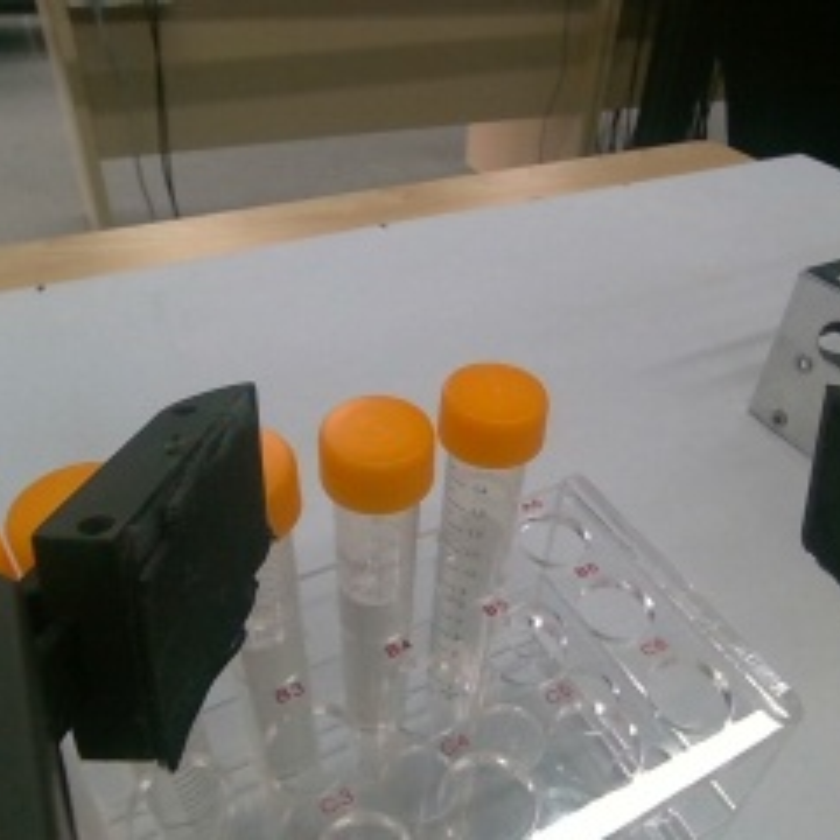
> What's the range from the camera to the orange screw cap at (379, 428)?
13.5 centimeters.
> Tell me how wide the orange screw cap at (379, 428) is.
1.9 centimeters.
